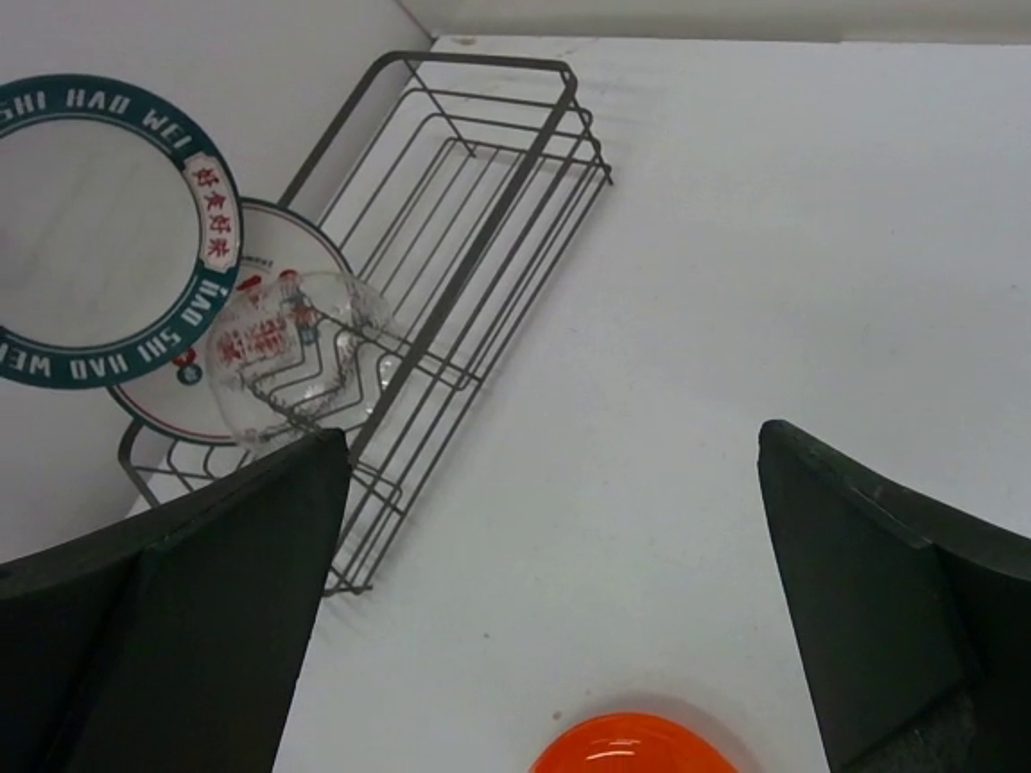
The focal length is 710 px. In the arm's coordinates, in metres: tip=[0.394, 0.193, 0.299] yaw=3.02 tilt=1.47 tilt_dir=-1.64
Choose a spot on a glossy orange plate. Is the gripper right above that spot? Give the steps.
Glossy orange plate: pixel (619, 741)
Going straight down, the gripper lands at: (827, 647)
Error right in the picture ≈ -0.112 m
Error up in the picture ≈ -0.037 m
Picture right, in the arm's axes = (cos(yaw), sin(yaw)) = (cos(3.02), sin(3.02)) = (-0.993, 0.121)
Picture up, in the arm's axes = (-sin(yaw), cos(yaw)) = (-0.121, -0.993)
Move = error right × picture right + error up × picture up = -0.112 × (-0.993, 0.121) + (-0.037) × (-0.121, -0.993) = (0.116, 0.023) m
Target = tip + move = (0.394, 0.193) + (0.116, 0.023) = (0.510, 0.216) m
Distance to move = √(0.116² + 0.023²) = 0.118 m
Lined up (within 0.02 m)? 0.118 ≥ 0.02, so no
